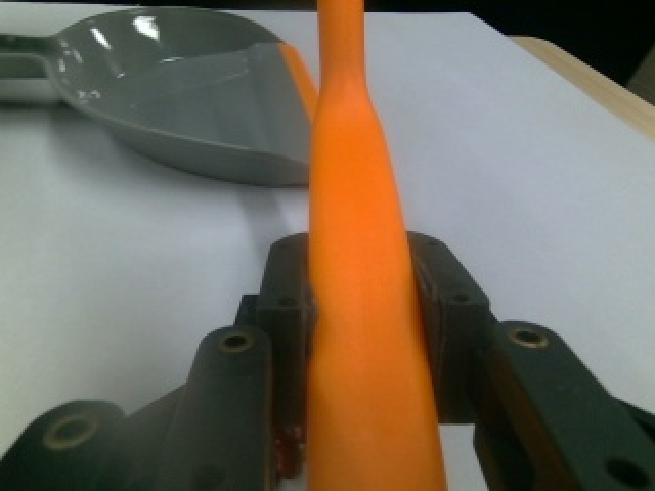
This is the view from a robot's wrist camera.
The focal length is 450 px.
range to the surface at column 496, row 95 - 329 millimeters
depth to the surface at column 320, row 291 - 86 millimeters
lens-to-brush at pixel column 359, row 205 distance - 93 millimeters
